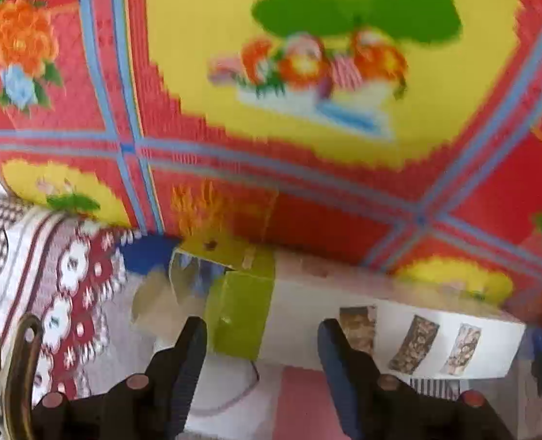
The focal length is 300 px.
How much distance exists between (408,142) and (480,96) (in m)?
0.03

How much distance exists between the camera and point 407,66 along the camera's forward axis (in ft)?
0.25

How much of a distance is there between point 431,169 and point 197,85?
9.5cm

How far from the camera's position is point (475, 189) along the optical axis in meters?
0.11

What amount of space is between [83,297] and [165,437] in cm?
12.9

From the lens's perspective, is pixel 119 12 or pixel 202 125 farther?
pixel 202 125

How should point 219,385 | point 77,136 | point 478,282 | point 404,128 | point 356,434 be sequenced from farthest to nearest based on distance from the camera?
point 478,282 > point 219,385 > point 77,136 > point 404,128 > point 356,434

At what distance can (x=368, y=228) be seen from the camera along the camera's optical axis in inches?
5.83

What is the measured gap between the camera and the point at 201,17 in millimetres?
74

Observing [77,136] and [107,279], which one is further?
[107,279]

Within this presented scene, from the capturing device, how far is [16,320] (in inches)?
5.13

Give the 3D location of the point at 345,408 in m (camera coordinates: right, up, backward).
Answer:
(0.022, -0.054, -0.071)

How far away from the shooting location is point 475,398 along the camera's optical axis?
5.7cm

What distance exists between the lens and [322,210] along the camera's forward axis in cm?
14.3

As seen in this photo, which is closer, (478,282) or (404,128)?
(404,128)

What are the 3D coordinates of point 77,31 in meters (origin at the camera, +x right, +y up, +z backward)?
(-0.067, 0.070, -0.074)

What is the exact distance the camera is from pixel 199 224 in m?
0.17

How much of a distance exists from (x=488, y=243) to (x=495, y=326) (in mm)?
50

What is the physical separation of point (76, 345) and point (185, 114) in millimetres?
141

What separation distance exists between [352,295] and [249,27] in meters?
0.11

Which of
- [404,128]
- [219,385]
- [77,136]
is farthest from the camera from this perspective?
[219,385]

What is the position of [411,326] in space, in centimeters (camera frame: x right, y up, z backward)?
(6.8, -4.9, -12.5)

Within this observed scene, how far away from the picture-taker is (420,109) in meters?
0.09
